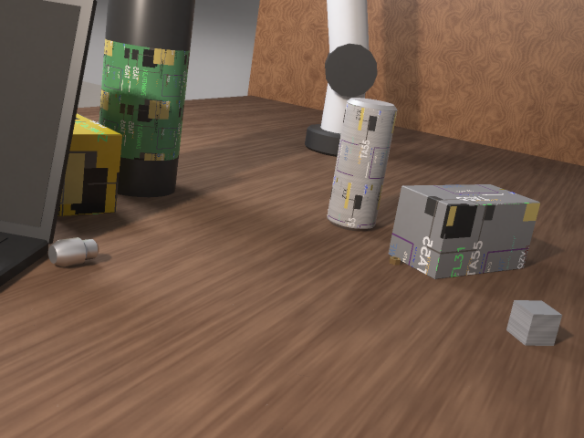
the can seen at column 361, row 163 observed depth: 0.721 meters
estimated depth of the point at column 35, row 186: 0.553 meters
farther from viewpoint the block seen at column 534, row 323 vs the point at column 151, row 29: the point at column 151, row 29
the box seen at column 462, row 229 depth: 0.634 meters
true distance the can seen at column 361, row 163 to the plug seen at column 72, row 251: 0.314 meters
